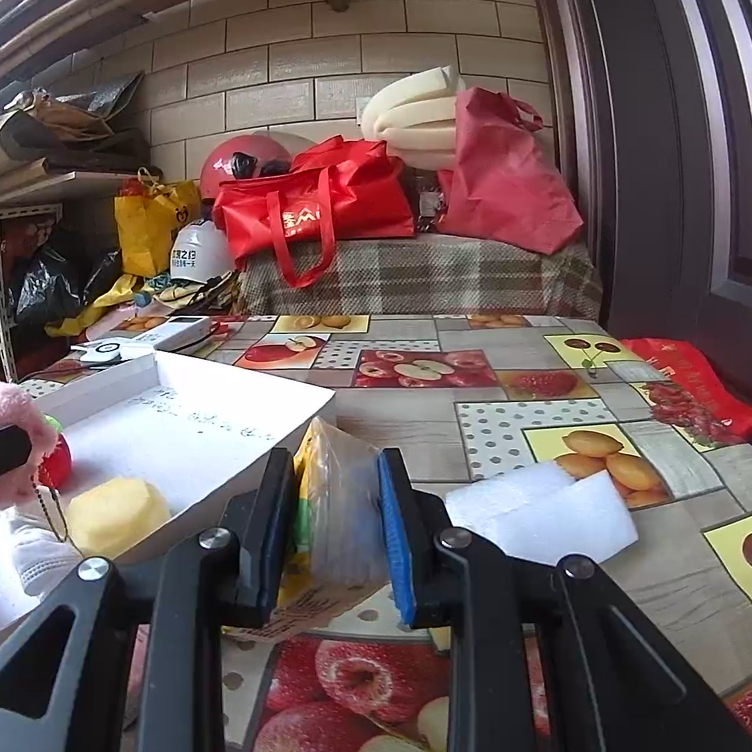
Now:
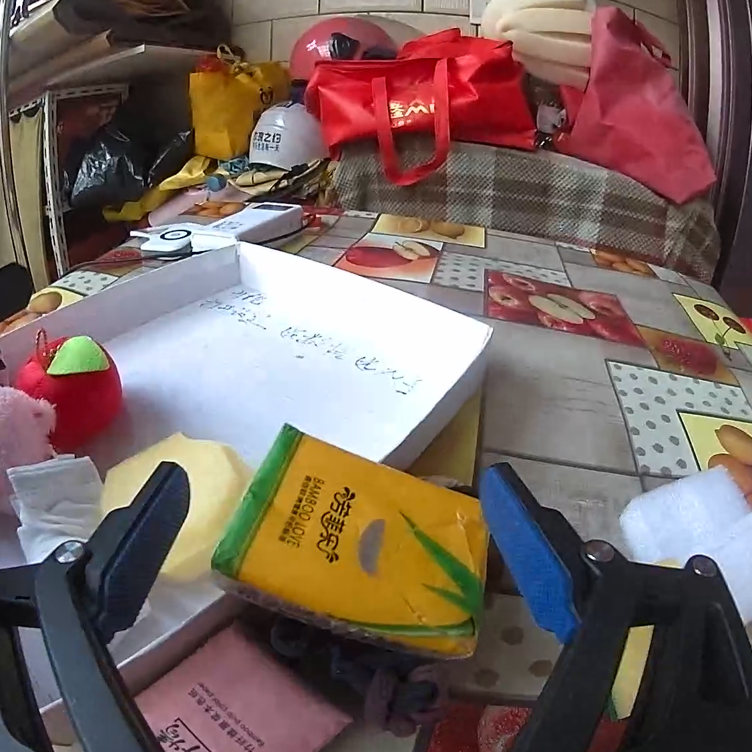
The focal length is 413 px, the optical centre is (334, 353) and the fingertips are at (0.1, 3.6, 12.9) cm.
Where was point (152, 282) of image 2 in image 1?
[89, 386]
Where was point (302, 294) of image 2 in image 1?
[202, 387]
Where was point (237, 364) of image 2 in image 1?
[155, 441]
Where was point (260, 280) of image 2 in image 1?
[171, 379]
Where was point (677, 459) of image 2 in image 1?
[515, 465]
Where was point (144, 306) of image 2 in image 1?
[85, 405]
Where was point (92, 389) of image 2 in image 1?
[51, 456]
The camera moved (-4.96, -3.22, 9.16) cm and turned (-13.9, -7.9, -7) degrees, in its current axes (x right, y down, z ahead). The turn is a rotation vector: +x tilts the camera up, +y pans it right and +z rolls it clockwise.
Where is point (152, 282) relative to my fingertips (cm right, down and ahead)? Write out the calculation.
Match in image 1: (89, 386)
Lens distortion: too large to triangulate
Estimated depth ≈ 31.7 cm
Right of the camera ≈ -15.2 cm
Down from the camera ≈ -5.9 cm
Offset = (right, down, depth) - fingertips = (-15.2, -5.9, 31.7) - (0.1, 3.6, 12.9) = (-15.3, -9.5, 18.8) cm
Would the fingertips close on that exact spot? no
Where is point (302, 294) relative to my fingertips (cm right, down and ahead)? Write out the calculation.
Match in image 1: (202, 387)
Lens distortion: too large to triangulate
Estimated depth ≈ 33.3 cm
Right of the camera = (x - centre x) · depth / focal length = (302 - 334) · 33.3 / 413 = -2.6 cm
Down from the camera = (y - centre y) · depth / focal length = (294 - 353) · 33.3 / 413 = -4.8 cm
Offset = (right, down, depth) - fingertips = (-2.6, -4.8, 33.3) - (0.1, 3.6, 12.9) = (-2.7, -8.4, 20.4) cm
Would the fingertips close on that exact spot? no
